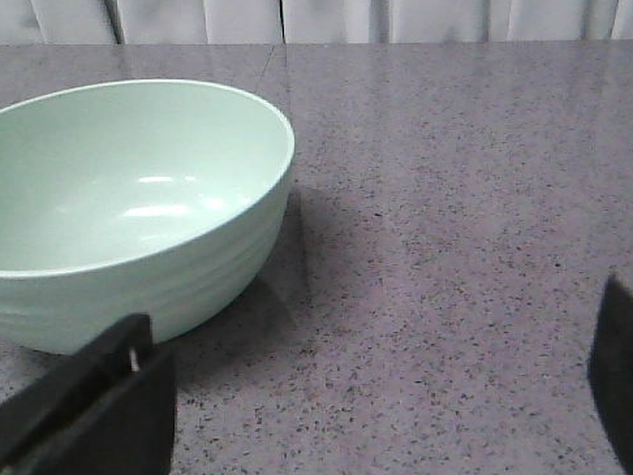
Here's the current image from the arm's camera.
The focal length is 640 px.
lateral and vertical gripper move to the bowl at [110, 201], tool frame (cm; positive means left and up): [+17.5, -9.3]
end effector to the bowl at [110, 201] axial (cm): 29.7
